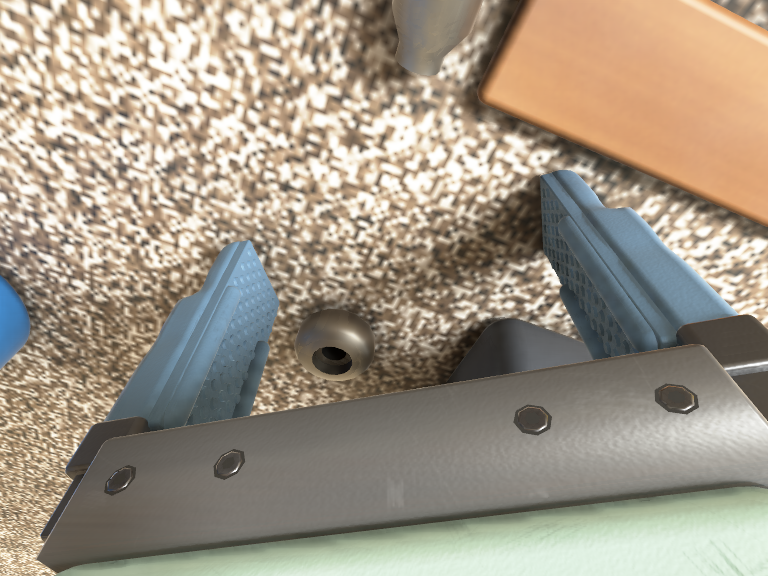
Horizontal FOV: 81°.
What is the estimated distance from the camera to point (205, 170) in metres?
0.145

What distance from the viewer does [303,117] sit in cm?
13.3

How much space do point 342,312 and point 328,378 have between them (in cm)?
3.0

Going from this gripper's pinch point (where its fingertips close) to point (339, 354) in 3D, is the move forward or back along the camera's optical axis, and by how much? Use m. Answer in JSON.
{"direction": "forward", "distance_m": 0.031}

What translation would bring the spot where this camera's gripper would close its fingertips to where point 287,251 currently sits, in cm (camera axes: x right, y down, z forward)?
(-3.9, 0.2, 1.0)

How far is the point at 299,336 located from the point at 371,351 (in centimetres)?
2.8

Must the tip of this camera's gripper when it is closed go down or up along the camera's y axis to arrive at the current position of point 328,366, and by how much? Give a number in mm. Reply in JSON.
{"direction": "down", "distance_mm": 46}

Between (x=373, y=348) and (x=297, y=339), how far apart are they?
30 millimetres

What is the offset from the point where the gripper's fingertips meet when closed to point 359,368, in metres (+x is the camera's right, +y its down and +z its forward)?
(-0.014, 0.047, 0.025)

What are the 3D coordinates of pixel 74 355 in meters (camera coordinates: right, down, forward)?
(-0.141, 0.031, 0.206)

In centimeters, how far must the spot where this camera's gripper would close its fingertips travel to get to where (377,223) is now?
1.0

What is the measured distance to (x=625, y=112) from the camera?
119 mm

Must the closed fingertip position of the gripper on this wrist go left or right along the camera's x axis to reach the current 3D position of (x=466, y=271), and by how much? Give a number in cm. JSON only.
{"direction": "right", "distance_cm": 2.5}

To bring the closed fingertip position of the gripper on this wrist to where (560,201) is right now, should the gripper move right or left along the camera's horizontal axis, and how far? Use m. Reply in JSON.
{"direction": "right", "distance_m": 0.043}

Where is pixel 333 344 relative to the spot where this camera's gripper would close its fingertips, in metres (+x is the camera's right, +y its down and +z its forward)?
(-0.024, 0.036, 0.017)

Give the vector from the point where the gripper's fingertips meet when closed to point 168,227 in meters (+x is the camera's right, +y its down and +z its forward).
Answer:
(-0.081, -0.007, 0.007)

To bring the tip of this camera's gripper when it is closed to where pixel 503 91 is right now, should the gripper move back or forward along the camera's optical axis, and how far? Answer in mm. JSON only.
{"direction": "back", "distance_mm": 35}

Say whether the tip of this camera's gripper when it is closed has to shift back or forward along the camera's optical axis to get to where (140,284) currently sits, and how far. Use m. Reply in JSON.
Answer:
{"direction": "forward", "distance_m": 0.024}

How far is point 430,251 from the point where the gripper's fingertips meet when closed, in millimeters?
13

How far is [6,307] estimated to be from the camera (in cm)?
17.5
